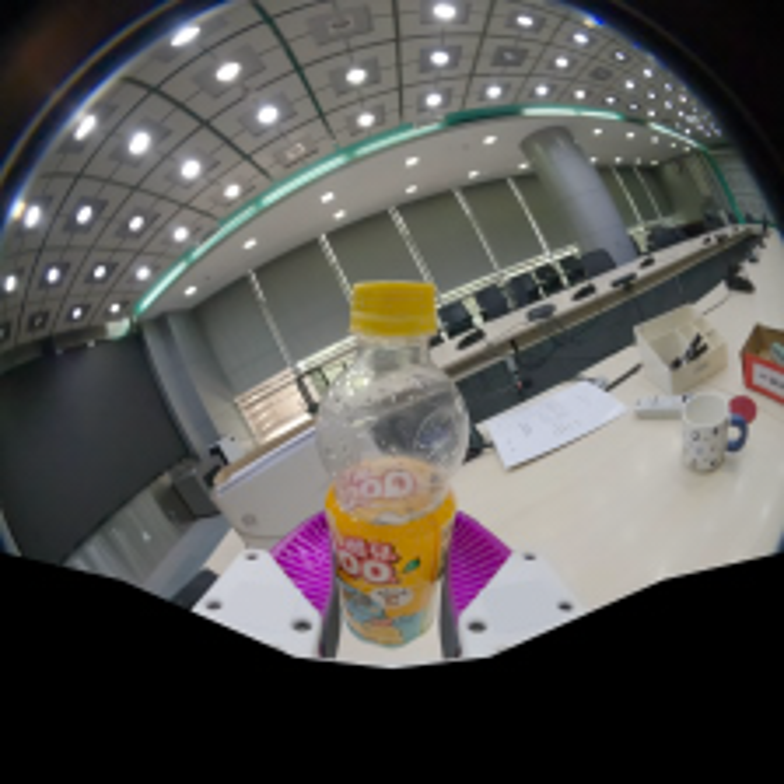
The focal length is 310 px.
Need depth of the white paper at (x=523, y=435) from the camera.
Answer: 60.5cm
